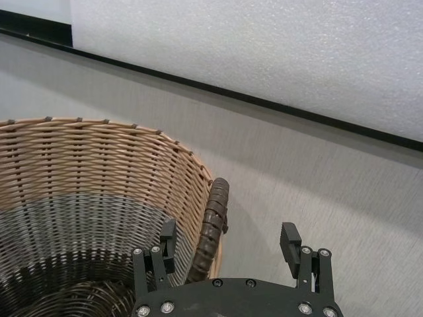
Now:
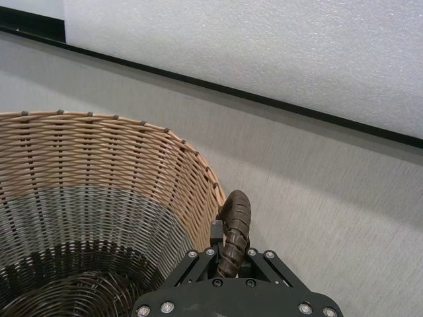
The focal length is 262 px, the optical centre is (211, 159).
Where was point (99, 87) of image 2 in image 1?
[105, 91]
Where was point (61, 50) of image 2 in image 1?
[68, 54]
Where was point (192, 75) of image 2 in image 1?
[197, 79]
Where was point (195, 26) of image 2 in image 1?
[200, 29]
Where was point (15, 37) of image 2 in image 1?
[24, 42]
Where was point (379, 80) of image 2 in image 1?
[393, 83]
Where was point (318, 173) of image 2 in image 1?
[328, 181]
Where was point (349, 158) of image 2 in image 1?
[361, 166]
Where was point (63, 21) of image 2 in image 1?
[70, 25]
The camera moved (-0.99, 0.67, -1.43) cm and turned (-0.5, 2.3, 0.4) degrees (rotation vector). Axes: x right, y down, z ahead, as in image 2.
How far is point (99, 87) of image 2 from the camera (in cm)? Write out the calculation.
Match in image 1: (105, 91)
Lens distortion: small
With the camera's turn undone = (105, 91) rotated by (0.5, -2.3, -0.4) degrees = (92, 88)
Shift in x = 92 - 99 = -7 px, too small to triangulate
Depth ~ 59.9 cm
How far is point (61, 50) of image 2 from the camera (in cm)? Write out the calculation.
Match in image 1: (68, 54)
Lens distortion: small
With the camera's turn undone = (68, 54) rotated by (0.5, -2.3, -0.4) degrees = (53, 50)
Shift in x = 53 - 61 = -8 px, too small to triangulate
Depth ~ 62.2 cm
